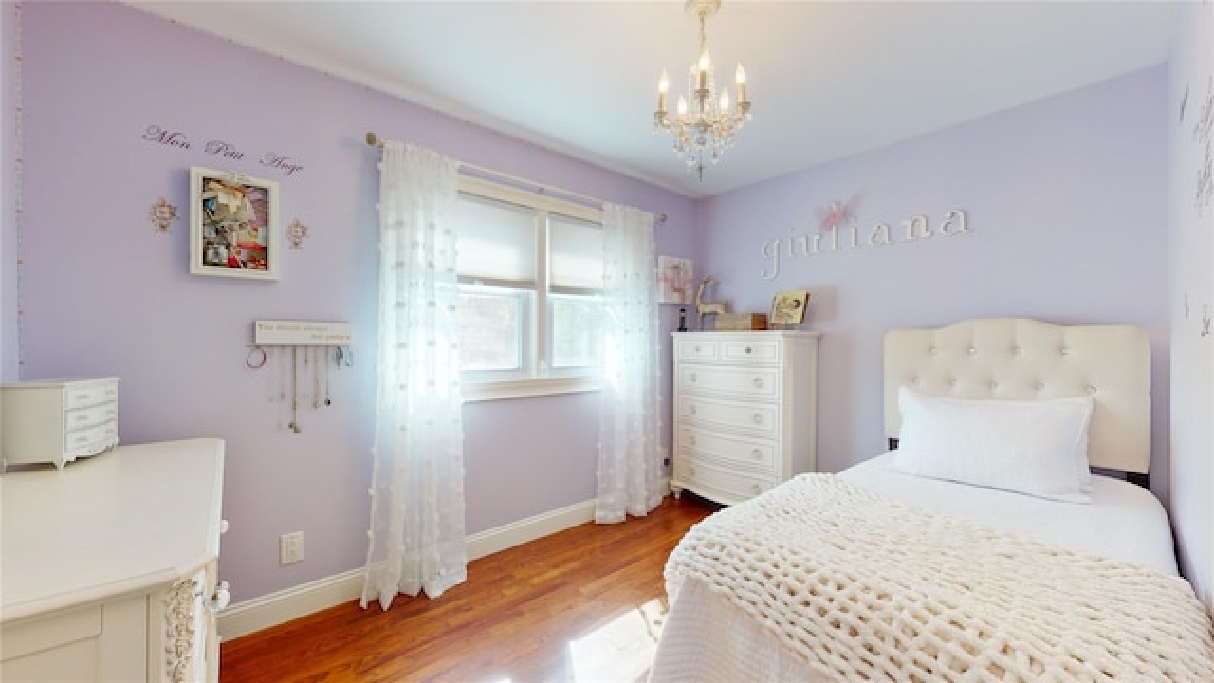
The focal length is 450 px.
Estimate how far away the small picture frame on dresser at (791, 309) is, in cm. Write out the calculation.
Opposite edges: (770, 308), (807, 308)
Physical size ≈ 25.0 cm
Apparent size = 807 − 770 = 37 px
Distance = focal length × physical size ÷ apparent size = 450 × 25.0 ÷ 37 = 304.1 cm
